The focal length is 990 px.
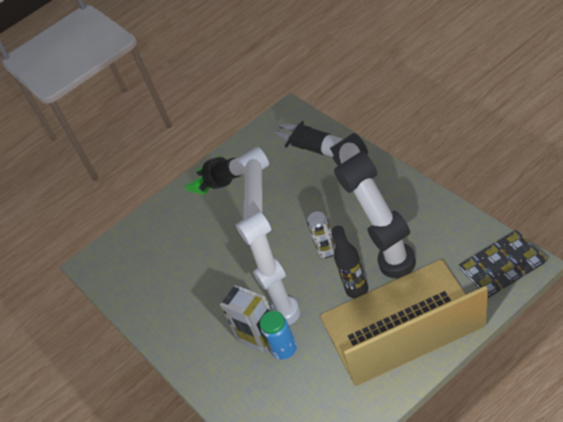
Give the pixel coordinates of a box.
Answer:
(246, 316)

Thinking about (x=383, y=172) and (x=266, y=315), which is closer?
(x=266, y=315)

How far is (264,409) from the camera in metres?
2.338

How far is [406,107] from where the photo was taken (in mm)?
3865

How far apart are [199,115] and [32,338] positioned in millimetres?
1179

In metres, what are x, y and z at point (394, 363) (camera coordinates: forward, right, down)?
(2.293, 0.261, 0.353)

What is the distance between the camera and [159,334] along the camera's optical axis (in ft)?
8.439

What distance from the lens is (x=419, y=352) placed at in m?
2.301

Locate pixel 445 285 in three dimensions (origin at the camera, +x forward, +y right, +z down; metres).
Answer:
(2.429, 0.402, 0.182)

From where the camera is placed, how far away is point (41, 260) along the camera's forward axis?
12.516 feet

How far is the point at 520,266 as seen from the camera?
240.5 centimetres

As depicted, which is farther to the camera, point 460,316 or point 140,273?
point 140,273

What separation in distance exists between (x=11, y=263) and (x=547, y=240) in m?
2.010

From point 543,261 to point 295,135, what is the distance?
2.499 ft

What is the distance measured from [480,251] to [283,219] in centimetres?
56.2

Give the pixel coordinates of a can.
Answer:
(321, 234)

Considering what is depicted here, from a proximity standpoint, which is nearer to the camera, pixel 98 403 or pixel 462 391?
pixel 462 391

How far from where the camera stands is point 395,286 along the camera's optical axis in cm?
246.6

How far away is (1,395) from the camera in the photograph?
11.219ft
